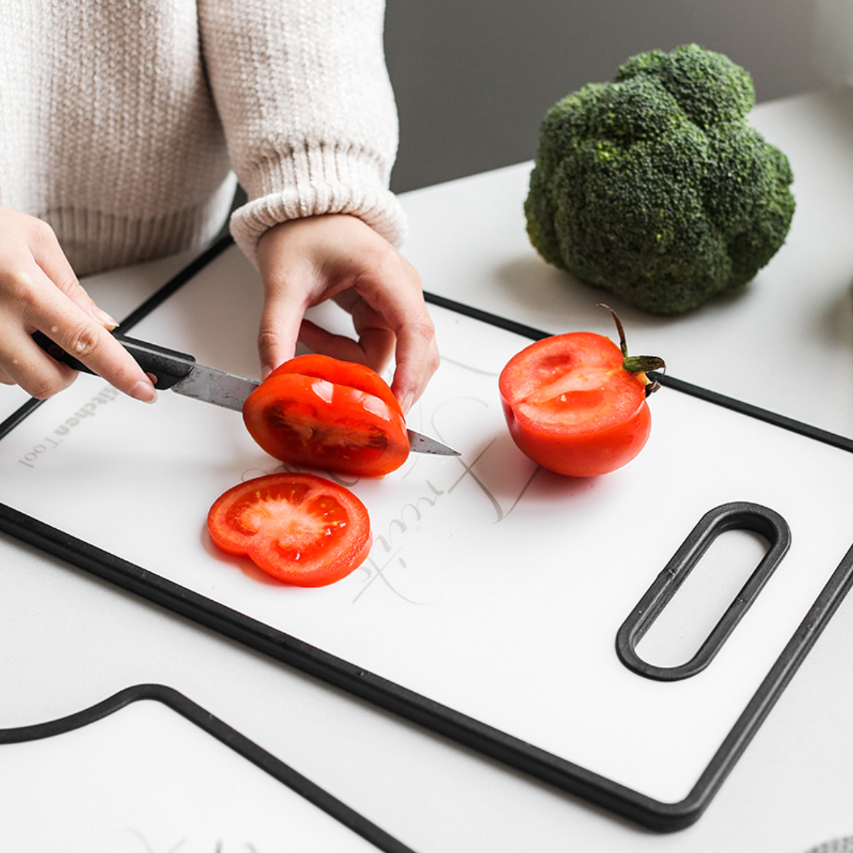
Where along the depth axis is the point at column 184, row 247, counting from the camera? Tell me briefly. Approximately 807 mm.
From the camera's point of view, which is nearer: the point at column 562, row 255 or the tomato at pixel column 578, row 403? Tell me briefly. The tomato at pixel column 578, row 403 sits closer.
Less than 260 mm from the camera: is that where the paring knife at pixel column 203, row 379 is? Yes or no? no
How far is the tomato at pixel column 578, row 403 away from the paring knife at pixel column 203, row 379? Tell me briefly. roughly 170 mm
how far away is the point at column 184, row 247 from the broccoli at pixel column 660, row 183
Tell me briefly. ~275 mm
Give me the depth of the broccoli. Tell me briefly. Looks like 705 mm.
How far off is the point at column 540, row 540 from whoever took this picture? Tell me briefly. Looks like 620 mm.
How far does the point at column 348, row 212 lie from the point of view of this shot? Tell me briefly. 704 mm, roughly.
